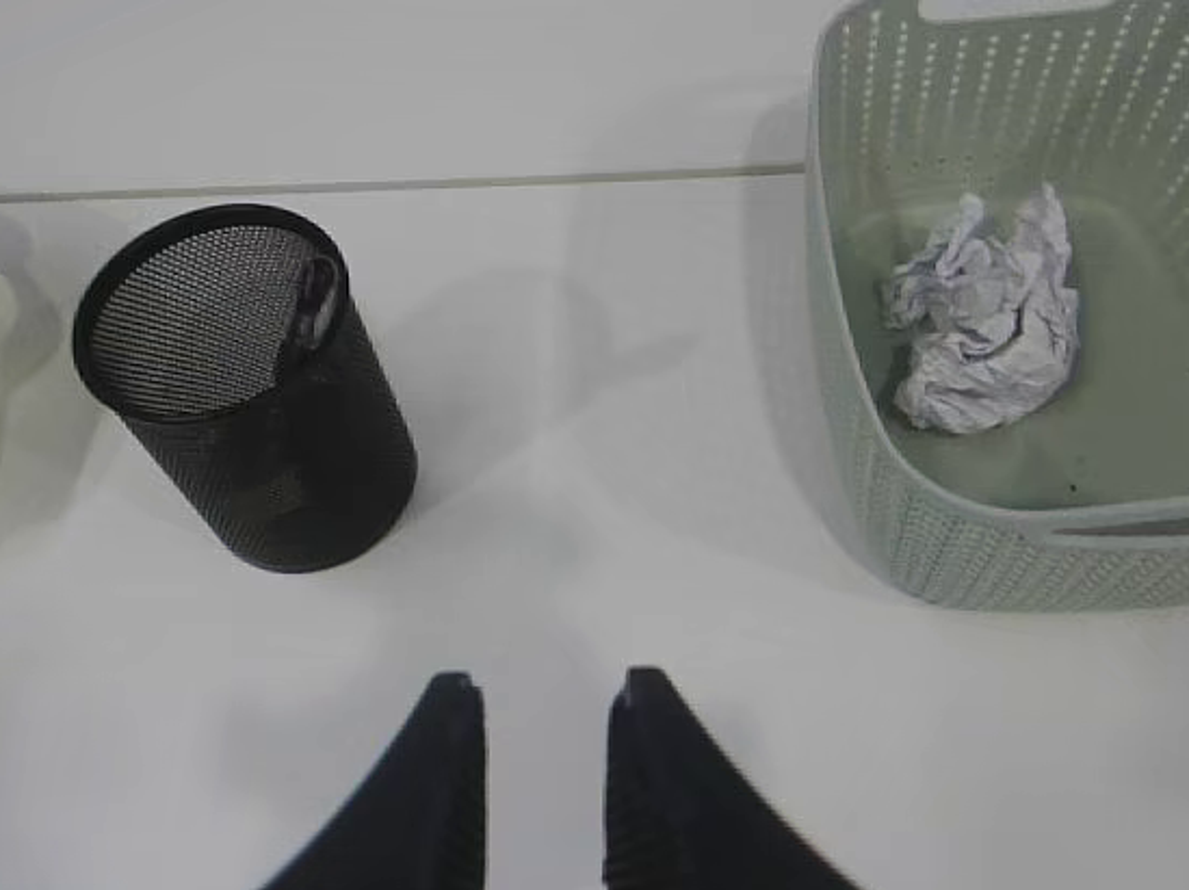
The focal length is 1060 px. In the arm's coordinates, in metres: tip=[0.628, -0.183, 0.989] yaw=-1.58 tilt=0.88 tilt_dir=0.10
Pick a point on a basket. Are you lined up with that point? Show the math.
Basket: pixel (984, 113)
Going straight down, the gripper lands at: (620, 879)
Error right in the picture ≈ 0.150 m
Error up in the picture ≈ 0.263 m
Picture right, in the arm's axes = (cos(yaw), sin(yaw)) = (cos(-1.58), sin(-1.58)) = (-0.009, -1.000)
Picture up, in the arm's axes = (-sin(yaw), cos(yaw)) = (1.000, -0.009)
Move = error right · picture right + error up · picture up = 0.150 · (-0.009, -1.000) + 0.263 · (1.000, -0.009) = (0.262, -0.152) m
Goal = tip + move = (0.628, -0.183) + (0.262, -0.152) = (0.890, -0.335) m
Length of the move = √(0.262² + (-0.152)²) = 0.303 m
Lined up (within 0.02 m)? 0.303 ≥ 0.02, so no
